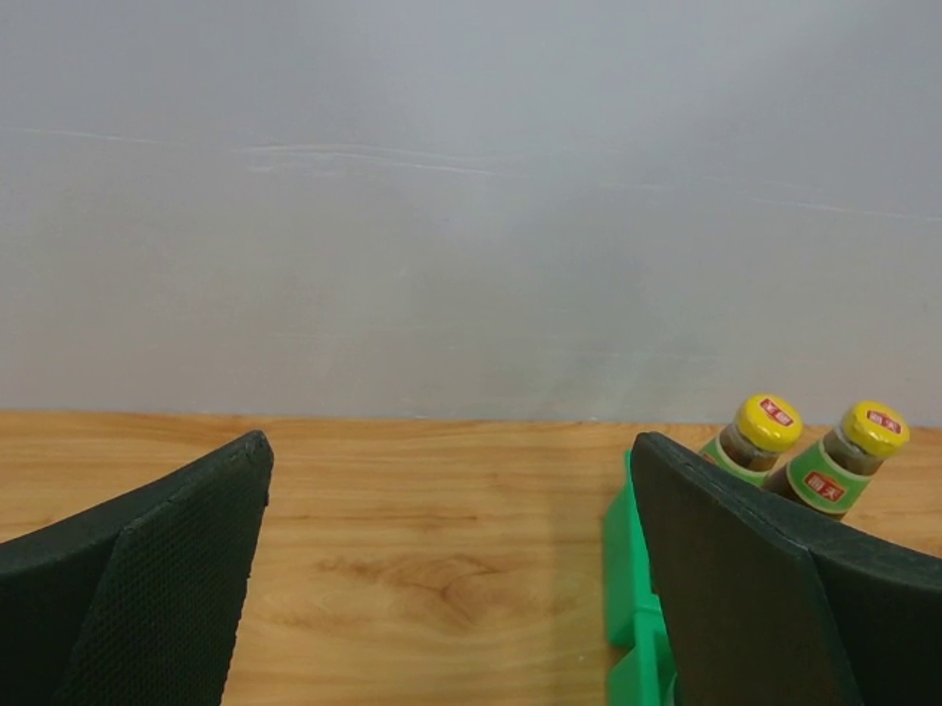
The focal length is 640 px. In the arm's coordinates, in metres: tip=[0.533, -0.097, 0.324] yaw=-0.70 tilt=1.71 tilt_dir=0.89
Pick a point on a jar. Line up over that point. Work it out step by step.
Jar: at (746, 447)
Spot straight below the gripper: below the image
Error right in the image ≈ 0.179 m
Error up in the image ≈ 0.129 m
Image right, in the arm's axes = (cos(yaw), sin(yaw)) = (cos(-0.70), sin(-0.70)) = (0.765, -0.644)
Image up, in the arm's axes = (-sin(yaw), cos(yaw)) = (0.644, 0.765)
Move = error right × image right + error up × image up = 0.179 × (0.765, -0.644) + 0.129 × (0.644, 0.765) = (0.220, -0.017) m
Target = tip + move = (0.533, -0.097) + (0.220, -0.017) = (0.753, -0.114) m
Distance to move = √(0.220² + (-0.017)²) = 0.221 m
Lined up to begin with (within 0.02 m)? 0.221 ≥ 0.02, so no
